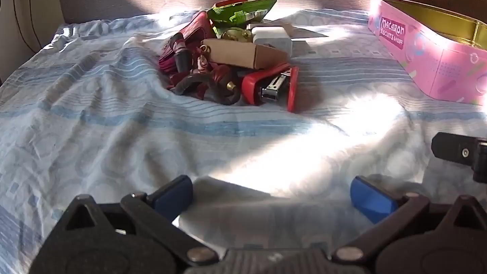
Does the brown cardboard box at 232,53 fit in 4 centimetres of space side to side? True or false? true
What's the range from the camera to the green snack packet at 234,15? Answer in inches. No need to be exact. 12
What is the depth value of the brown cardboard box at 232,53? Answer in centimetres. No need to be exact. 23
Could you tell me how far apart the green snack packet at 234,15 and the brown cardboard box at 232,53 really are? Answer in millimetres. 116
